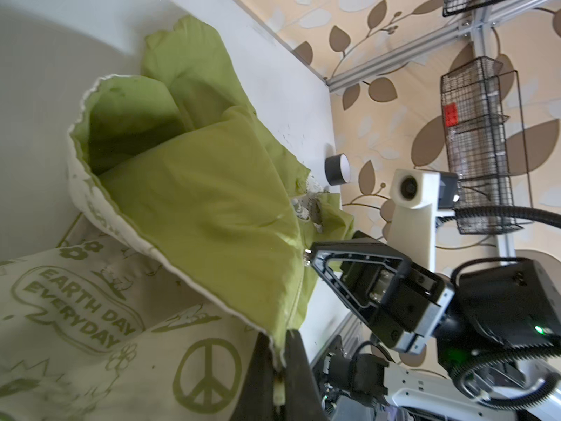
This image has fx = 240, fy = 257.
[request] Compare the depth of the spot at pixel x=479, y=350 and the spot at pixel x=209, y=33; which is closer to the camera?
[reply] The spot at pixel x=479, y=350.
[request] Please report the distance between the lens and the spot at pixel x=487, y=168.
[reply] About 57.6cm.
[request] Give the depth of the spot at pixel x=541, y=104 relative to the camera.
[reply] About 56.8cm.
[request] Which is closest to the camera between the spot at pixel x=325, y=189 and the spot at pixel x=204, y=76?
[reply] The spot at pixel x=204, y=76.
